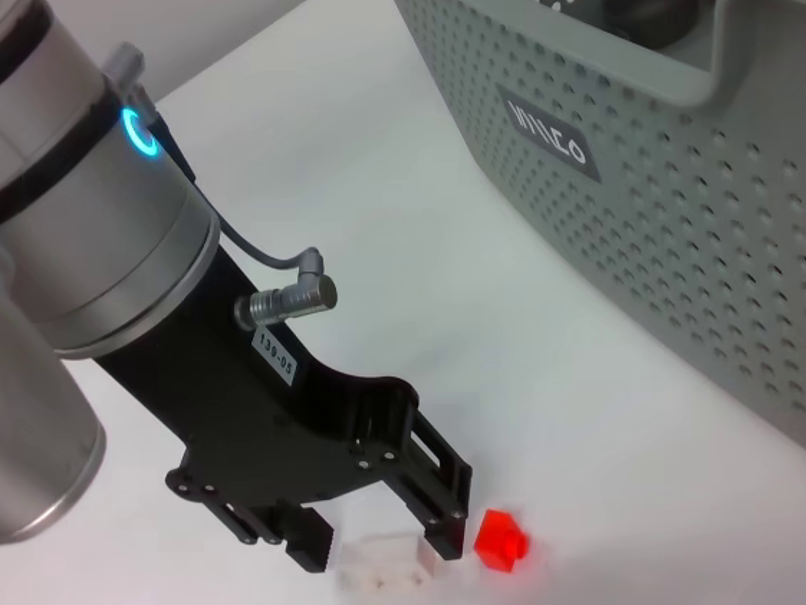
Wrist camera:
* **the red block at 500,539_width (meters):** 0.02
